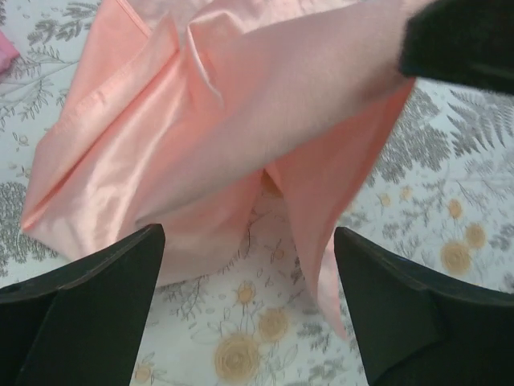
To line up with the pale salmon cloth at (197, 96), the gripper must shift left.
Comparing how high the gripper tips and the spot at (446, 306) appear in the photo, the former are higher.
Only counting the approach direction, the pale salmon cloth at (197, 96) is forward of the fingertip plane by 17 cm.
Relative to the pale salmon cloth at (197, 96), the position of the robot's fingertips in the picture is lower.
